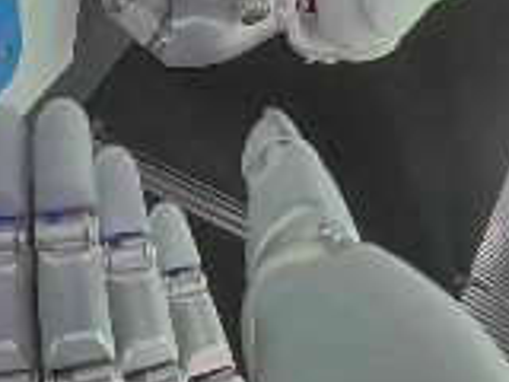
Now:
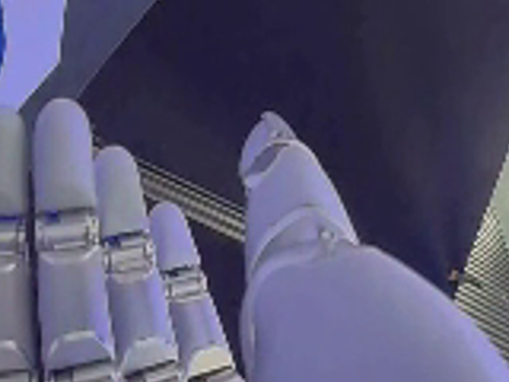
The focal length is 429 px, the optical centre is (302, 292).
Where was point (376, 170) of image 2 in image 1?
[383, 172]
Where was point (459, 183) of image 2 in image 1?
[465, 186]
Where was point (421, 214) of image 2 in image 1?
[426, 215]
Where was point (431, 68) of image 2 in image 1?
[438, 71]
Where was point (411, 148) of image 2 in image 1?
[418, 150]
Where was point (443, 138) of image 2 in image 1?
[450, 141]
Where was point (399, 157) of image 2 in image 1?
[405, 159]
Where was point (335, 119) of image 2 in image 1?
[343, 120]
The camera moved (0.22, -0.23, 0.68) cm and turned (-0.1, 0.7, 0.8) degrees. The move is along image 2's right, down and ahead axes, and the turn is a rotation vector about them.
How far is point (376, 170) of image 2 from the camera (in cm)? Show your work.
In image 1: (383, 172)
Lens distortion: too large to triangulate
Depth by eye ≈ 124.2 cm
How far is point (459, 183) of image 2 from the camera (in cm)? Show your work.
In image 1: (465, 186)
Lens distortion: too large to triangulate
Depth by eye ≈ 134.4 cm
